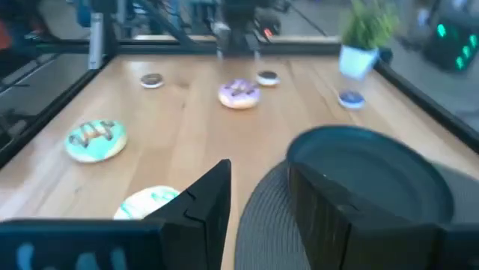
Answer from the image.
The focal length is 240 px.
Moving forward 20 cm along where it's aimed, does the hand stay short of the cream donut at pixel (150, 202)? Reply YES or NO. NO
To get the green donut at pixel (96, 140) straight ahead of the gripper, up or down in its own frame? down
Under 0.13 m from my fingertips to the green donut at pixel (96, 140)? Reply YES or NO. NO
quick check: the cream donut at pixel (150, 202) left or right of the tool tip left
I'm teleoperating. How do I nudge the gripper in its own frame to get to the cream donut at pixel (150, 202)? 10.6 cm to the left, 10.3 cm down, 12.1 cm forward
